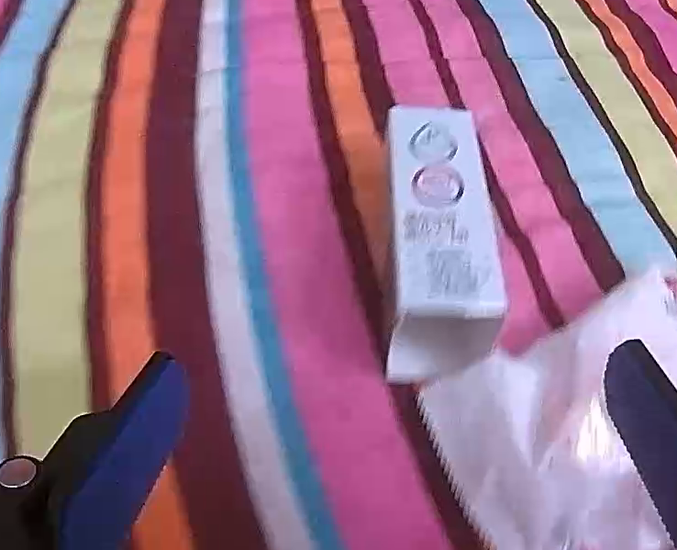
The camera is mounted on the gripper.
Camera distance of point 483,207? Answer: 16.2 centimeters
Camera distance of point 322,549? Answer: 15.6 centimeters
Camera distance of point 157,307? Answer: 19.2 centimeters
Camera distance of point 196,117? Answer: 23.5 centimeters
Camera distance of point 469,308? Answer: 14.5 centimeters
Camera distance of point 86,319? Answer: 18.8 centimeters
